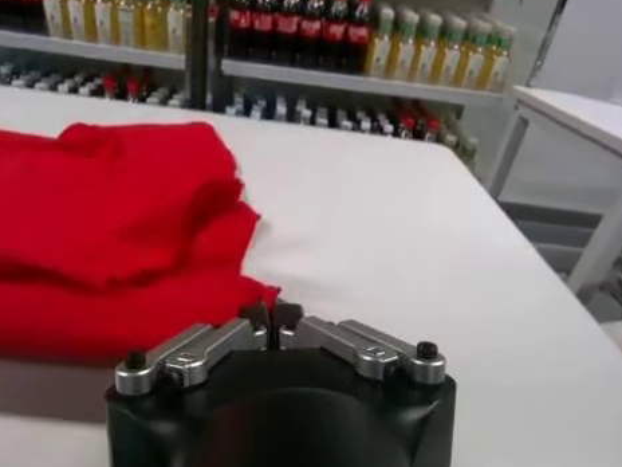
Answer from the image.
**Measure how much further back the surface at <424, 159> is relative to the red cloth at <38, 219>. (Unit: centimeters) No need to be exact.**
29 cm

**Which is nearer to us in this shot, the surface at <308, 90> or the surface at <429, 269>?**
the surface at <429, 269>

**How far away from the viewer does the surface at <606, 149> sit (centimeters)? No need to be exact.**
93 cm

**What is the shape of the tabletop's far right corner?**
Slightly rounded.

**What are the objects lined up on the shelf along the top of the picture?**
They are bottles of what look like drinks.

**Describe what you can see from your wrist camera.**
A piece of red fabric lies on a white tabletop, with its edge close to the tips of my gripper. Behind the table, shelves hold rows of bottles, some dark with red labels and others yellowish. Part of another white table is visible on the right.

